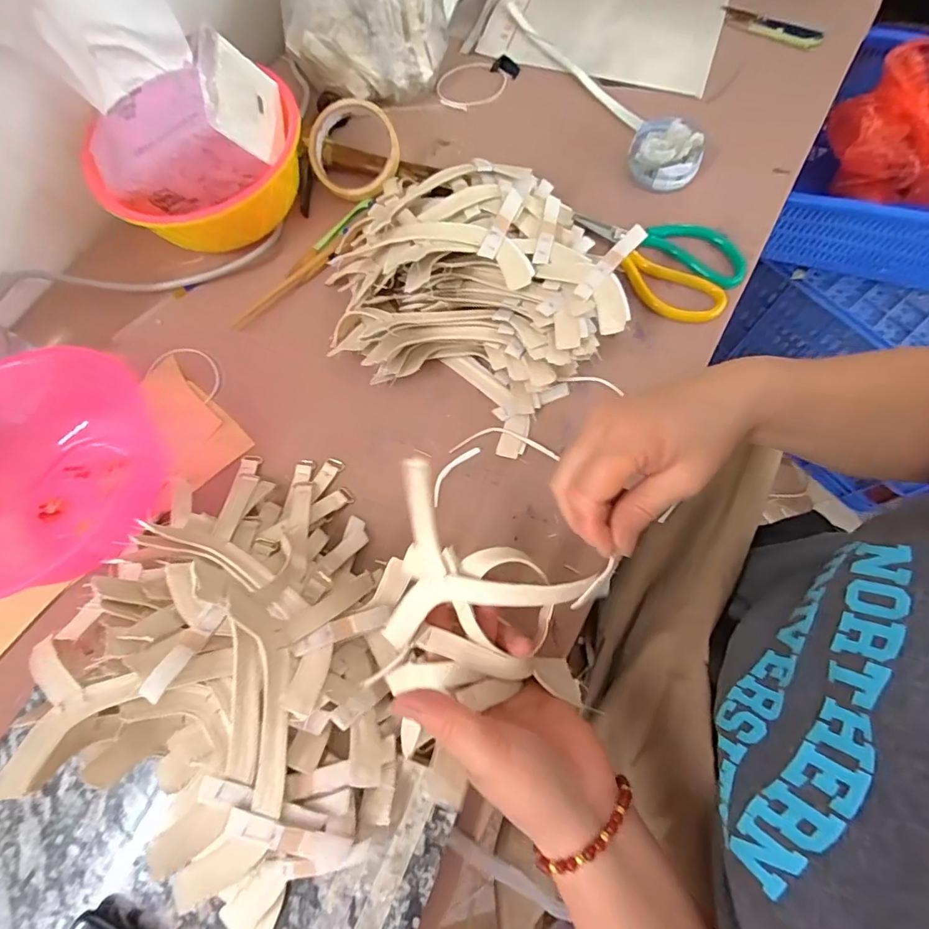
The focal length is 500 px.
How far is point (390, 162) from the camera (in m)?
0.49
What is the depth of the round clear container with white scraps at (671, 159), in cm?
50.1
